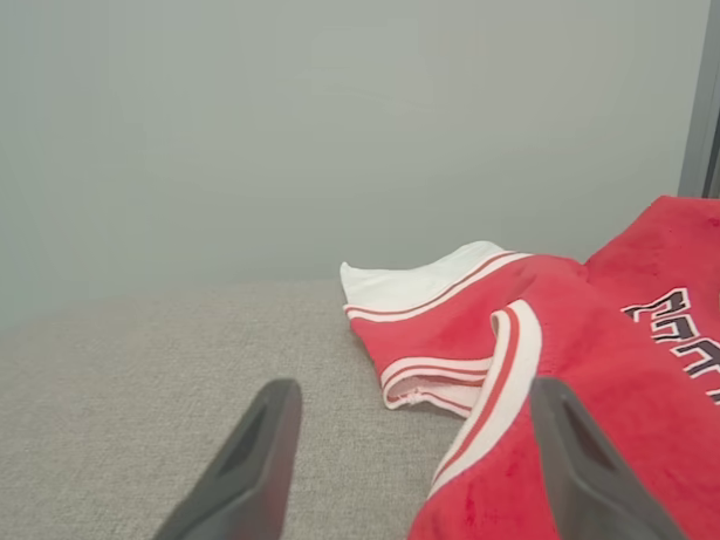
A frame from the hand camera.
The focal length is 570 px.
(1) What's the depth of the point at (x=98, y=55) in this frame? (Unit: inches) Tell me briefly.
Solution: 25.5 in.
(2) Please tell me the depth of the point at (x=507, y=463) as seen from the camera. (Unit: inches) Tell me briefly.
Solution: Estimated at 6.6 in.
(3) how far away is the point at (x=686, y=437) from the camera in this shot
(Unit: inches) Tell me briefly.
Solution: Somewhere near 6.3 in.
(4) How much further away from here is the point at (x=554, y=68) than the point at (x=361, y=489)? (Unit: inches) Answer in a sentence.
Solution: The point at (x=554, y=68) is farther by 14.9 in.
(5) Need the farther of the point at (x=422, y=143) and the point at (x=98, y=527) from the camera. Tell me briefly.
Solution: The point at (x=422, y=143), I'd say.
(6) How distant is the point at (x=554, y=68) from the point at (x=98, y=55)? (Unit: inches) Tell me briefly.
Solution: About 18.2 in.
(7) How far does the point at (x=361, y=489) sit from the point at (x=686, y=437)? (Unit: inches) Answer in a sentence.
Solution: My estimate is 4.6 in.
